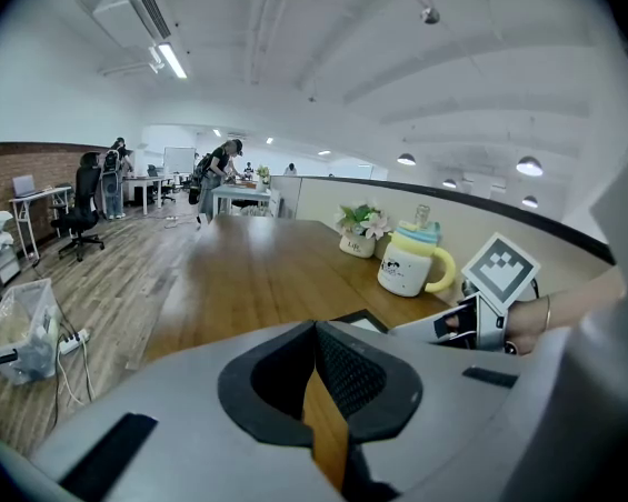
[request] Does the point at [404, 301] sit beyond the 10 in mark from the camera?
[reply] Yep
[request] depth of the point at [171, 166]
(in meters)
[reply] I'd say 3.982 m.
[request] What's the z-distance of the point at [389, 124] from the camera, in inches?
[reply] About 165.8 in.
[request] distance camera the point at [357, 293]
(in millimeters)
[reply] I'd estimate 371 mm.
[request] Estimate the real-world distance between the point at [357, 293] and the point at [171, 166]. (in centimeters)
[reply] Roughly 650.1 cm in a straight line.
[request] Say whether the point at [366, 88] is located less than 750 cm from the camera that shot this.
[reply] Yep
